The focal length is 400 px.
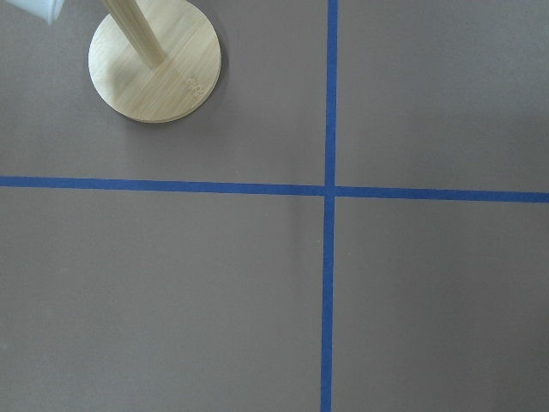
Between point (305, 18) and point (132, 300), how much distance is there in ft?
1.064

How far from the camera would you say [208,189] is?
0.386 metres

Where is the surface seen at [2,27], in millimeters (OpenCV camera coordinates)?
(-275, -182, 399)

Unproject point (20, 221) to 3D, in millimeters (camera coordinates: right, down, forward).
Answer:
(-245, 12, 383)

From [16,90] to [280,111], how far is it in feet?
0.861

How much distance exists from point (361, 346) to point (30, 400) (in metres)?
0.313

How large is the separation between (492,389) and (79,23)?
535mm

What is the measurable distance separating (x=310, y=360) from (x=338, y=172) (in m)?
0.179

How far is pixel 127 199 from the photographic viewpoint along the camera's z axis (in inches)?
15.15

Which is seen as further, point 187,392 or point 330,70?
point 330,70

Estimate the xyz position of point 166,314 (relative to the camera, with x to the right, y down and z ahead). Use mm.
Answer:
(-102, 100, 376)

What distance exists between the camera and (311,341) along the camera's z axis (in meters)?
0.374

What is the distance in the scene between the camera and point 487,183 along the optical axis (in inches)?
15.25

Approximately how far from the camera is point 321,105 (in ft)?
1.289

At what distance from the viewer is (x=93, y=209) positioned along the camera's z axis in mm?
384

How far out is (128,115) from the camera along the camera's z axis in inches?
14.96

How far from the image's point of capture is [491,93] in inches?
15.54

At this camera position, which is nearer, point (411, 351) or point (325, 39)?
point (411, 351)

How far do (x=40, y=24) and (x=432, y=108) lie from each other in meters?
0.400

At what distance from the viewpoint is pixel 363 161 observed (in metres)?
0.389

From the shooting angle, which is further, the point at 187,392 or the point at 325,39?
the point at 325,39
